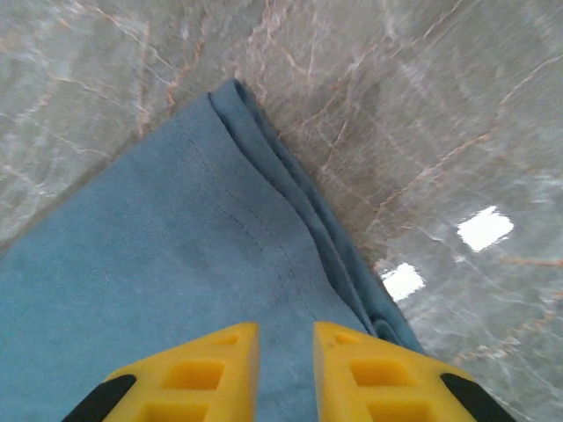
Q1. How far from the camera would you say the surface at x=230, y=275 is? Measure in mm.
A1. Looks like 122mm.

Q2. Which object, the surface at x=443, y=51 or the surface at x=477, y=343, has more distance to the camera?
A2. Farther: the surface at x=477, y=343

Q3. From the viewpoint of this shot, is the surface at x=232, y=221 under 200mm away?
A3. Yes

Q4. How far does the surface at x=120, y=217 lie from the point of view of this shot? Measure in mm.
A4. 120mm.

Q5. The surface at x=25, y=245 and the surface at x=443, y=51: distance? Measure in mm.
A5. Straight line: 158mm.

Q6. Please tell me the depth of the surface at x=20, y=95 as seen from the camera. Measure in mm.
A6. 120mm from the camera.

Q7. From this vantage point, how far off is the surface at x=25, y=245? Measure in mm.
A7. Somewhere near 128mm.

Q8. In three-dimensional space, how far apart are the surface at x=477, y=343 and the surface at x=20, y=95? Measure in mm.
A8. Around 184mm.

